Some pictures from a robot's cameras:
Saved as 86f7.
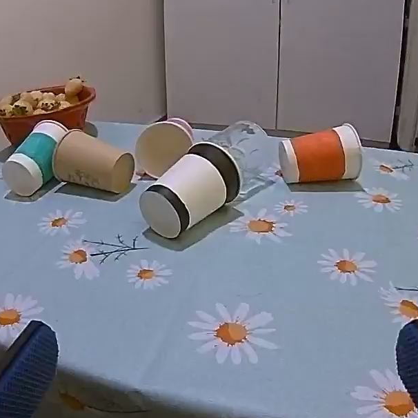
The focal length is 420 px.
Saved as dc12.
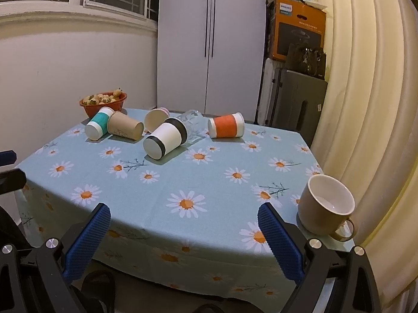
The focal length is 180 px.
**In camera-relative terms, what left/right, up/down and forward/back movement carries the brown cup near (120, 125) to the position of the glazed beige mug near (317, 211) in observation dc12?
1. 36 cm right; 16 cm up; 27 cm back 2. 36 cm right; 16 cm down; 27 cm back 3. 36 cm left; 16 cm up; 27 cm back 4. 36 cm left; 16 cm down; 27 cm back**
2

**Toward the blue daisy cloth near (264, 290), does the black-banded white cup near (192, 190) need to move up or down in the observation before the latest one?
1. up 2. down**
2

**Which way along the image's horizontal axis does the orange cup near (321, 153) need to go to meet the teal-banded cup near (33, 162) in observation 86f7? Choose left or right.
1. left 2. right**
1

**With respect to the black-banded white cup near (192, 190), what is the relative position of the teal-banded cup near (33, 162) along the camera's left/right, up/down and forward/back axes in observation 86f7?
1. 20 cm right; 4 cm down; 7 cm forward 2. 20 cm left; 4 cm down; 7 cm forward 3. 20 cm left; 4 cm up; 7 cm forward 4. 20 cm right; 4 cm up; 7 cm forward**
3

